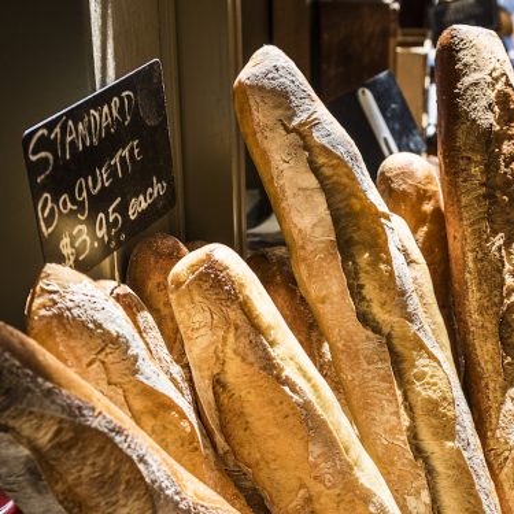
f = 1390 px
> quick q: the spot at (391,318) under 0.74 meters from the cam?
no
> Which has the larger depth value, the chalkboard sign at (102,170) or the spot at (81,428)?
the chalkboard sign at (102,170)
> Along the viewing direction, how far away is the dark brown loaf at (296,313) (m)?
1.31 meters
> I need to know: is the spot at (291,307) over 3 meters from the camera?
no
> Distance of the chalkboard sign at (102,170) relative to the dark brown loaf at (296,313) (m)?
0.24 meters
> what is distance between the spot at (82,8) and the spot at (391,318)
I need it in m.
0.38 meters
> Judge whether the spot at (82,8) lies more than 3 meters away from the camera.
no
